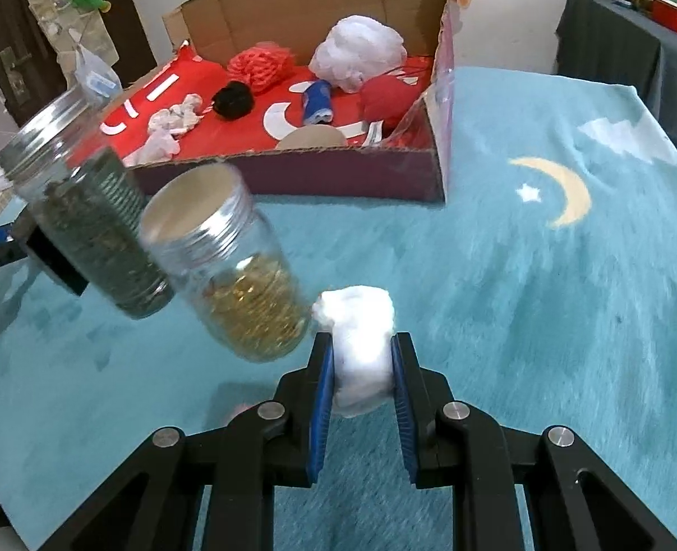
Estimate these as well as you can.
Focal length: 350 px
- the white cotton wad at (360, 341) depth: 11.3 centimeters
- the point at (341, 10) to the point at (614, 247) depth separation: 16.8 centimeters
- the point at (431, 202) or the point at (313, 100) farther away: The point at (313, 100)
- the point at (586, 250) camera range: 14.6 centimeters
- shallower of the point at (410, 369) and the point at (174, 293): The point at (410, 369)
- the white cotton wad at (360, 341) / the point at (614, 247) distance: 14.7 centimeters
